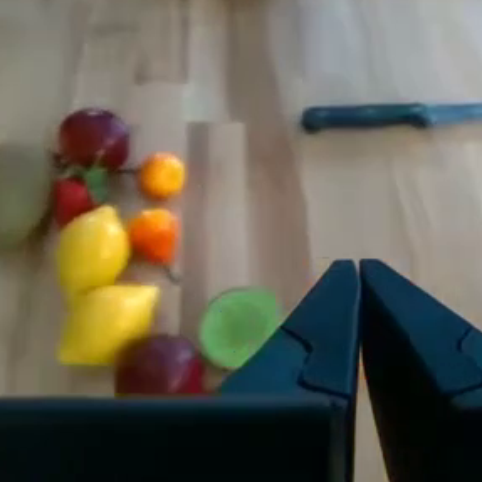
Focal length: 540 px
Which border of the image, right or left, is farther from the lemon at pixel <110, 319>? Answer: right
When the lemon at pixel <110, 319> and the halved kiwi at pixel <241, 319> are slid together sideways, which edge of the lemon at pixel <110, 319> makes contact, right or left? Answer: right
